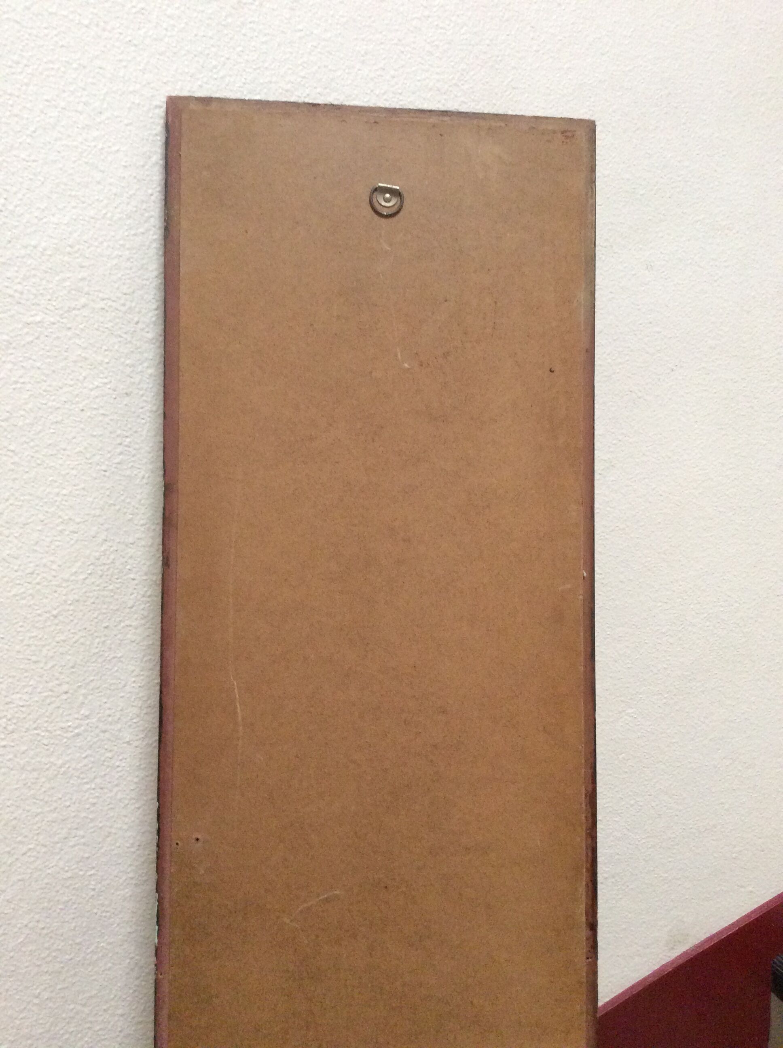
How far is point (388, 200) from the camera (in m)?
0.72
